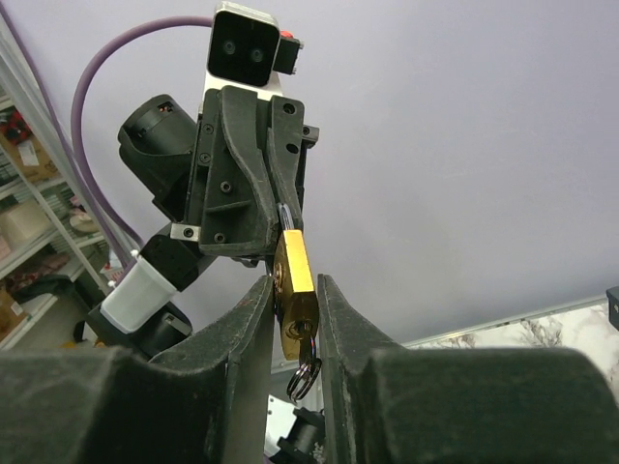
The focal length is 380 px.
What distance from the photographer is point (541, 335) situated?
692 millimetres

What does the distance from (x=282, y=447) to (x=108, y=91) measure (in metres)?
0.588

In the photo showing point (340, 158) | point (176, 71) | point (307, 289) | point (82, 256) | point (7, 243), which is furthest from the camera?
point (82, 256)

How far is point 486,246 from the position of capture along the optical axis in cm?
72.0

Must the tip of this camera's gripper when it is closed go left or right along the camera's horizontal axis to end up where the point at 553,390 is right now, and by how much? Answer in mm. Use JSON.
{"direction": "right", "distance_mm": 27}

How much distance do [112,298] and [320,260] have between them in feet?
1.260

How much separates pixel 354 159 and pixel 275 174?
0.472m

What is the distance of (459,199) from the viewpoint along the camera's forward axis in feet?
2.217

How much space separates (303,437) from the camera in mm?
519

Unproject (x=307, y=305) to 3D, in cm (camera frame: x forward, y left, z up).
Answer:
(12.4, 0.2, -2.3)

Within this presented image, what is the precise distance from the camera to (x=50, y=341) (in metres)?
2.430

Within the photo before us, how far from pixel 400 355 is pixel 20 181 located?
281.0 cm

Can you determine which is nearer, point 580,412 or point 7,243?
point 580,412

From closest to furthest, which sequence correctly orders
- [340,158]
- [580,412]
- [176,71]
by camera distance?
[580,412] < [176,71] < [340,158]

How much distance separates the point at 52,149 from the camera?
0.611 metres

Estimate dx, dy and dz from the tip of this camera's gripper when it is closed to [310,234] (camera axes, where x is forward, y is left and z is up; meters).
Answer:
(0.567, -0.004, 0.019)

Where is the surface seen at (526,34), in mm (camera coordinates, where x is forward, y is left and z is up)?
(551, -315, 293)

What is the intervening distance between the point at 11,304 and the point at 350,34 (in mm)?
2235

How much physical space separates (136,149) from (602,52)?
2.178 feet

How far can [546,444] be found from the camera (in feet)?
0.096

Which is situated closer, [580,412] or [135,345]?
[580,412]

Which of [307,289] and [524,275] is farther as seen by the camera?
[524,275]

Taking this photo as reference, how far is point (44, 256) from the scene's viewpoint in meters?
2.477

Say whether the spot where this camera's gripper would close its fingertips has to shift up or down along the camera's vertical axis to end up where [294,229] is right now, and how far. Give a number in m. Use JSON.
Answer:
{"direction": "up", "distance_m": 0.022}

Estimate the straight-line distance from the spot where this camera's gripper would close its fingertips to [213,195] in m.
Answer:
0.095

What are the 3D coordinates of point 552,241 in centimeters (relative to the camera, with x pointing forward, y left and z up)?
(71.2, -45.6, -1.3)

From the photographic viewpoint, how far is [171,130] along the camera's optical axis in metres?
0.291
